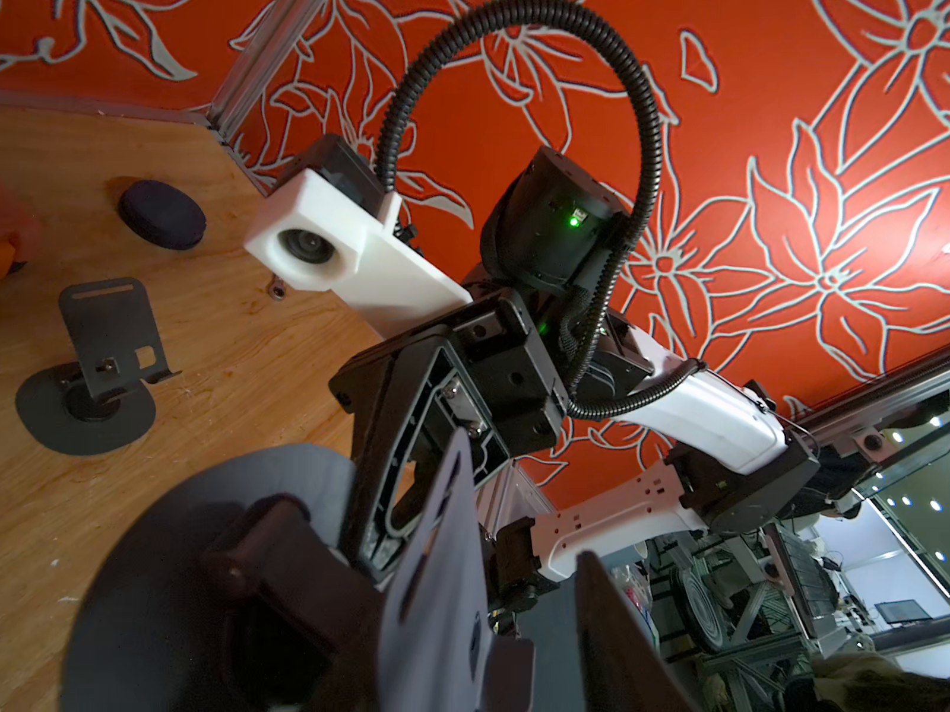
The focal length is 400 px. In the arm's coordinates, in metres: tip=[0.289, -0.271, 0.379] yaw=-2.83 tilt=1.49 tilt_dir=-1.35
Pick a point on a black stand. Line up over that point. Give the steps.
Black stand: at (63, 399)
Spot straight below the gripper: below the image
Gap right in the image: about -0.154 m
Gap up in the image: about 0.203 m
Image right, in the arm's axes = (cos(yaw), sin(yaw)) = (cos(-2.83), sin(-2.83)) = (-0.952, -0.307)
Image up, in the arm's axes = (-sin(yaw), cos(yaw)) = (0.307, -0.952)
Move = gap right * image right + gap up * image up = -0.154 * (-0.952, -0.307) + 0.203 * (0.307, -0.952) = (0.209, -0.146) m
Goal = tip + move = (0.289, -0.271) + (0.209, -0.146) = (0.498, -0.417) m
Distance to move = sqrt(0.209^2 + (-0.146)^2) = 0.255 m
Already lined up (within 0.02 m)? 0.255 >= 0.02, so no
